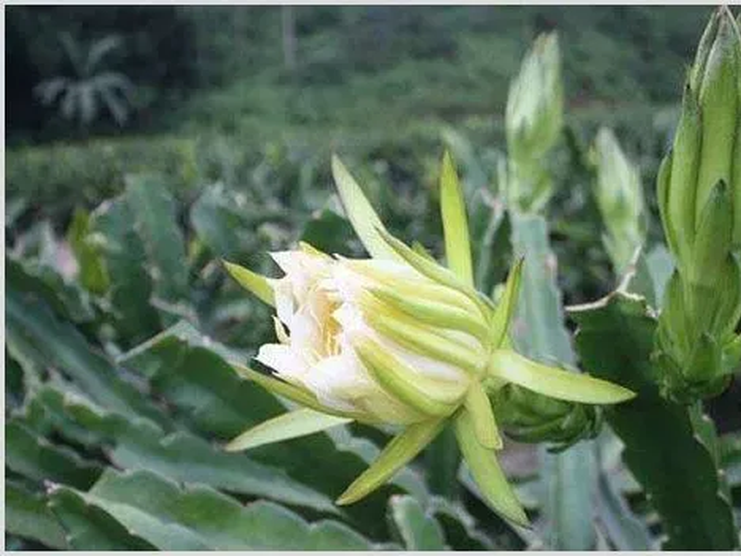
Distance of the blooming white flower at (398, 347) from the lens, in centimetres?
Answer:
116
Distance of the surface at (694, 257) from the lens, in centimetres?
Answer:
121
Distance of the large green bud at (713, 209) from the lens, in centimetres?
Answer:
118
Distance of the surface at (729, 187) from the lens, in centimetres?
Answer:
118
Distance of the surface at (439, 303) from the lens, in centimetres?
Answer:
117
